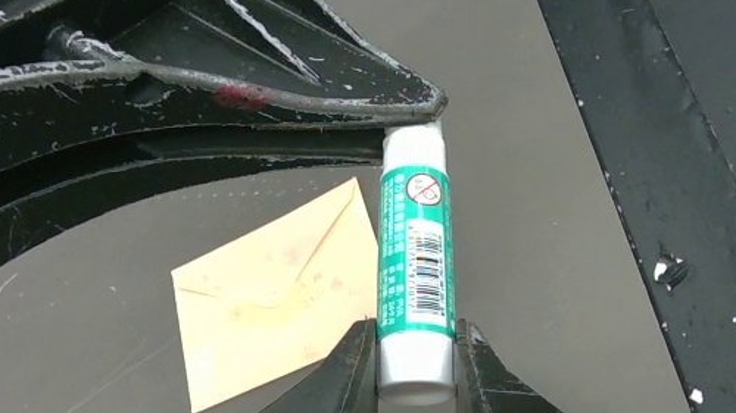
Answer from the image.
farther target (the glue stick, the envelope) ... the envelope
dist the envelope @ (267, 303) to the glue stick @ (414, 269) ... 27.4 centimeters
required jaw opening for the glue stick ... 1.8 centimeters
